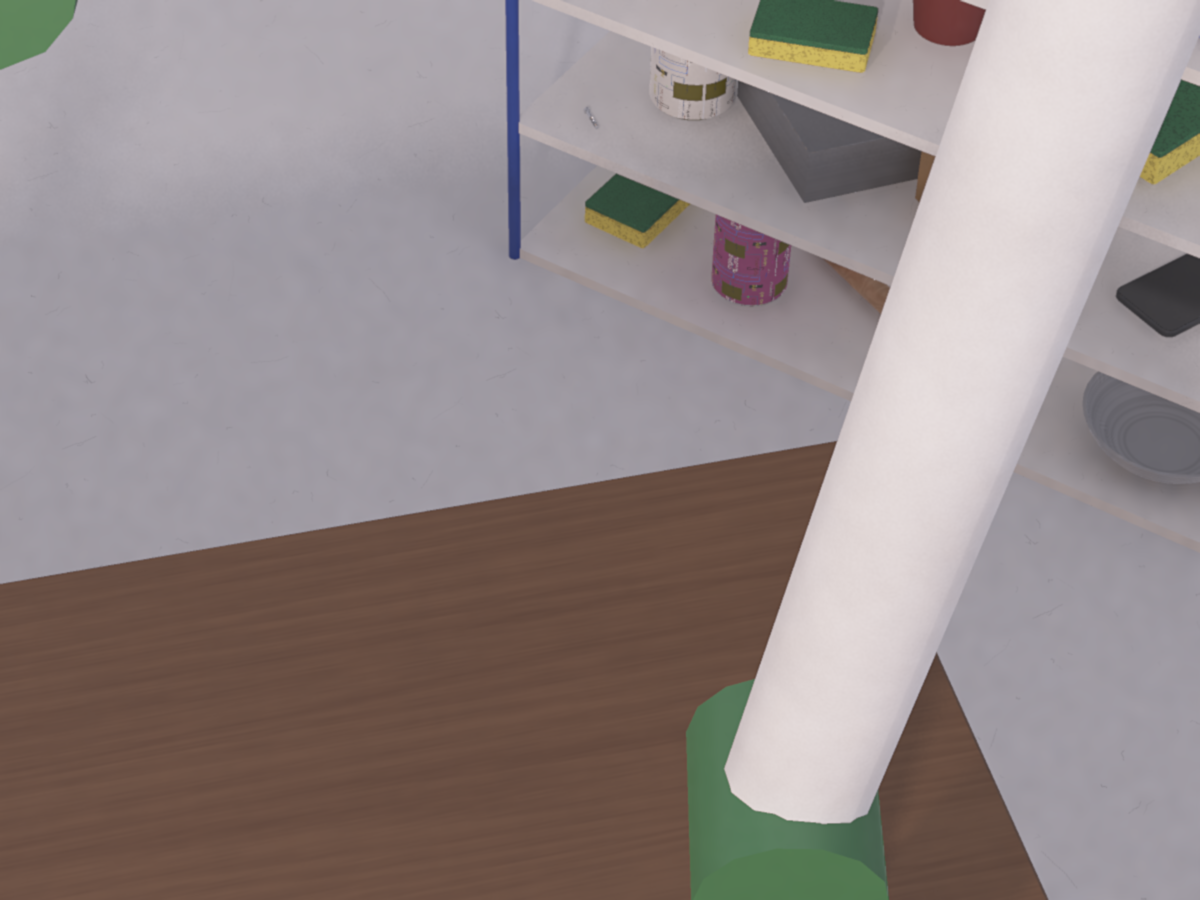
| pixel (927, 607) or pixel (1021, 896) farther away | Pixel (1021, 896) |
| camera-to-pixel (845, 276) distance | 2.27 m |
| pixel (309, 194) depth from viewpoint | 2.39 m |
